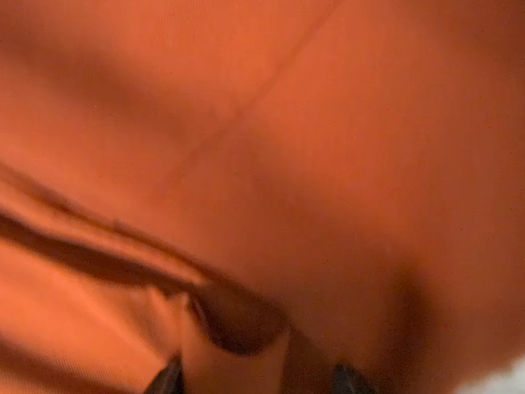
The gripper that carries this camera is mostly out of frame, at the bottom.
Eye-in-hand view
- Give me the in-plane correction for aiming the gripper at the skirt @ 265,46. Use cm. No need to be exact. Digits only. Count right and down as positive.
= (+0, -8)
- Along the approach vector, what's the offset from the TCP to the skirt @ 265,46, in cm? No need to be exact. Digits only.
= 2
